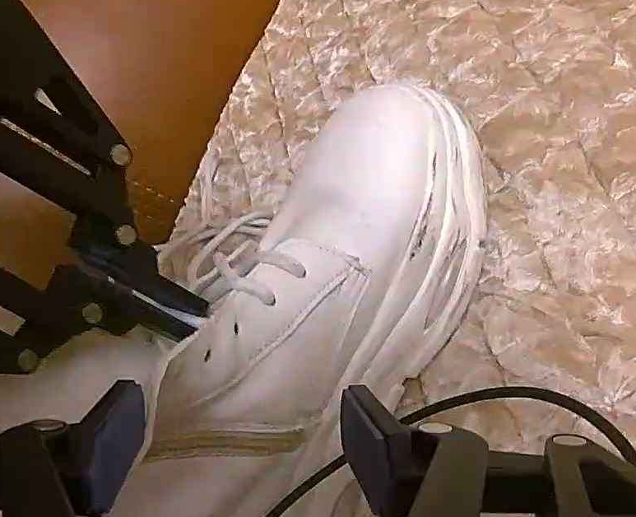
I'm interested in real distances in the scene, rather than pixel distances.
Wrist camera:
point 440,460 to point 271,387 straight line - 155mm
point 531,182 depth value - 291mm
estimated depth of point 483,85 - 333mm
